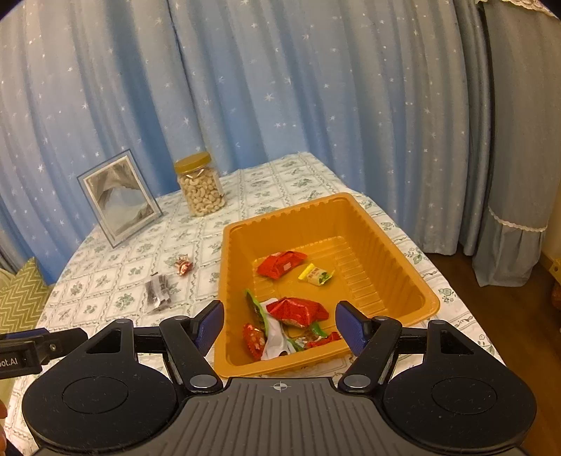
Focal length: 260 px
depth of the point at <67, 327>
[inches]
Close to 15.2 inches.
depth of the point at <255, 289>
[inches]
Close to 14.9 inches.
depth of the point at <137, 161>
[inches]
Close to 32.5 inches.
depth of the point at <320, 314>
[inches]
Close to 11.5 inches.
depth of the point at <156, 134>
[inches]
Close to 32.0 inches.
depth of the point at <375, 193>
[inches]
Close to 41.0 inches.
